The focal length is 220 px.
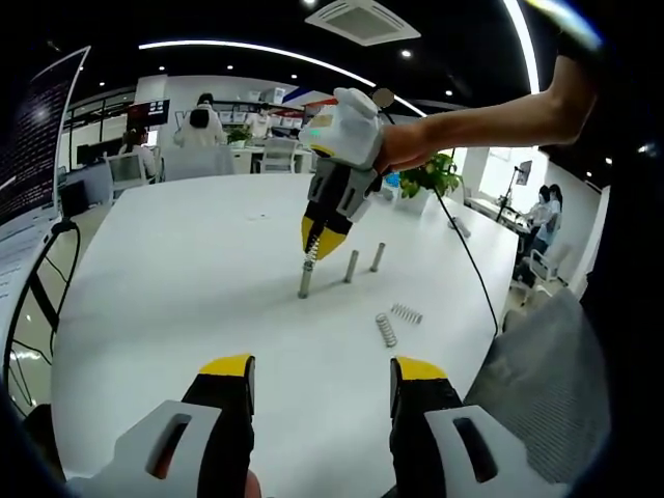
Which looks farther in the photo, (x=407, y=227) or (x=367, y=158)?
(x=407, y=227)

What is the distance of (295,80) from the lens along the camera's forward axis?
432.2 cm

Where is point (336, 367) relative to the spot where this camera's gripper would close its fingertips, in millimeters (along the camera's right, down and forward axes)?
(8, 65, 110)

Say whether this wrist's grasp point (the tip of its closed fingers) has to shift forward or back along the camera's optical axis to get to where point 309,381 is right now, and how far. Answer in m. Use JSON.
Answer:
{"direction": "forward", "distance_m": 0.090}

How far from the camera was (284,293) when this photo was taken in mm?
322

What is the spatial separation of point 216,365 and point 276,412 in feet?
0.425

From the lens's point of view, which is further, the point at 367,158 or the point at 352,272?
the point at 352,272

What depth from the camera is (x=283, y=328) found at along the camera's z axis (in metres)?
0.264

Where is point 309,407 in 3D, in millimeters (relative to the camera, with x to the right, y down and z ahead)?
(-16, 146, 179)

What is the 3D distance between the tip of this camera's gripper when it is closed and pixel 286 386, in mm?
116

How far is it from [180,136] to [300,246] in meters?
2.405

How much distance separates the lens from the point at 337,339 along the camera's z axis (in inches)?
10.35

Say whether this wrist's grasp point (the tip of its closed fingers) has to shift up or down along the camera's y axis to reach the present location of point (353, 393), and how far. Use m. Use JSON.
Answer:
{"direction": "down", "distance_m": 0.085}

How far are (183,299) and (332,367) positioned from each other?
225 millimetres

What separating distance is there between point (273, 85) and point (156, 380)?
6192 mm

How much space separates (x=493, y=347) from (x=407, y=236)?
42.5 cm

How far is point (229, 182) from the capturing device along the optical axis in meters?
0.862

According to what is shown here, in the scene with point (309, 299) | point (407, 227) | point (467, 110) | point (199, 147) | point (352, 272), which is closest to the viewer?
point (467, 110)

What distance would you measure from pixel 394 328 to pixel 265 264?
0.241m

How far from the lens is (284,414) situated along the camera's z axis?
0.167 meters

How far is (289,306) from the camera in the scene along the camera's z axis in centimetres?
29.9

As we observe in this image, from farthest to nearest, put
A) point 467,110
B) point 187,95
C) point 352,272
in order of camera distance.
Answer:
point 187,95 → point 352,272 → point 467,110

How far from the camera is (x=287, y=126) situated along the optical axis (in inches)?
188.66

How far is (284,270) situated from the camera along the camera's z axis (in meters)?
0.372

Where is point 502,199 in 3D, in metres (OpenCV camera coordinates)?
(3.136, -1.042, 2.870)

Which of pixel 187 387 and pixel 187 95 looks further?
pixel 187 95

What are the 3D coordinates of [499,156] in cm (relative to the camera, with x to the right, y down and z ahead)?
(409.8, -241.9, 355.5)
